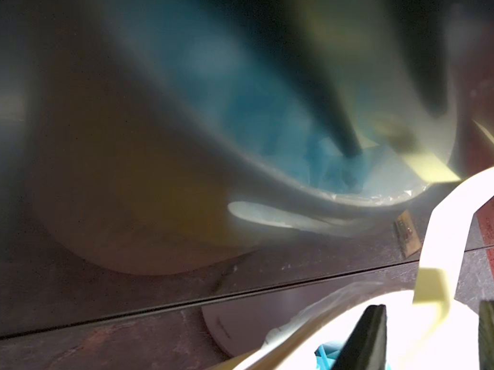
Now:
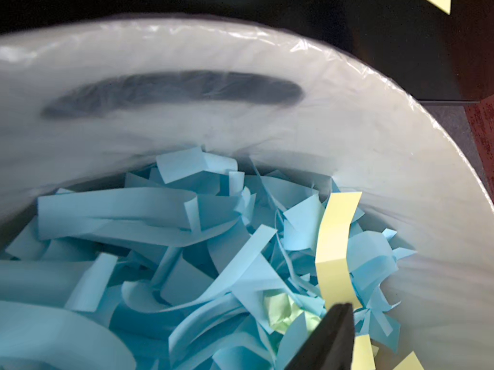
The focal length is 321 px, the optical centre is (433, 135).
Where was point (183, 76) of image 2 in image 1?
hidden
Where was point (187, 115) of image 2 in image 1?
hidden
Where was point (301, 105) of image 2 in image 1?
hidden
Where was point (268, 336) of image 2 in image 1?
out of view
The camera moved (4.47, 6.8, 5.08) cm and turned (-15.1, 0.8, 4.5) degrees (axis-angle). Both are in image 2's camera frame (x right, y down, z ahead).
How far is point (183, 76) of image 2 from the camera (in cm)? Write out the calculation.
In image 1: hidden, so can't triangulate
Depth by eye ~ 11.9 cm
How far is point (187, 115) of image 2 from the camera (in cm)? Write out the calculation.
In image 1: hidden, so can't triangulate
Depth by eye ~ 14.4 cm
